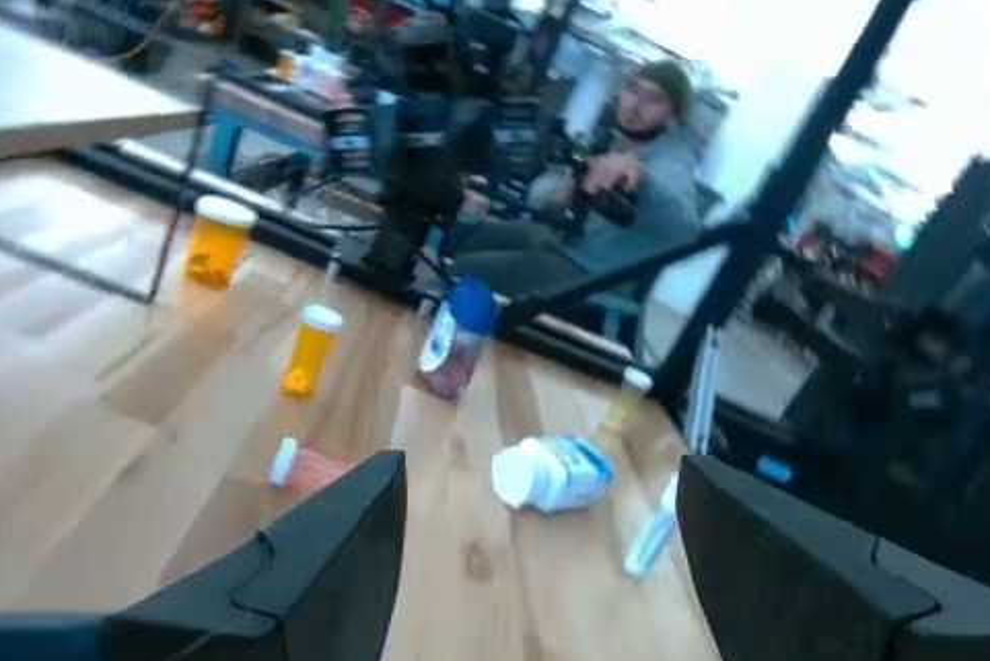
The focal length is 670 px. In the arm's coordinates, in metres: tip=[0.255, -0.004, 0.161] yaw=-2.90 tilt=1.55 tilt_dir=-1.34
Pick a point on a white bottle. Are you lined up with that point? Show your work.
White bottle: pixel (552, 474)
Going straight down, the gripper lands: below the picture
Error right in the picture: about 0.101 m
Error up in the picture: about 0.310 m
Picture right, in the arm's axes = (cos(yaw), sin(yaw)) = (cos(-2.90), sin(-2.90)) = (-0.971, -0.239)
Picture up, in the arm's axes = (-sin(yaw), cos(yaw)) = (0.239, -0.971)
Move = error right * picture right + error up * picture up = 0.101 * (-0.971, -0.239) + 0.310 * (0.239, -0.971) = (-0.024, -0.325) m
Goal = tip + move = (0.255, -0.004) + (-0.024, -0.325) = (0.231, -0.329) m
Distance to move = sqrt((-0.024)^2 + (-0.325)^2) = 0.326 m
Lined up (within 0.02 m)? 0.326 >= 0.02, so no
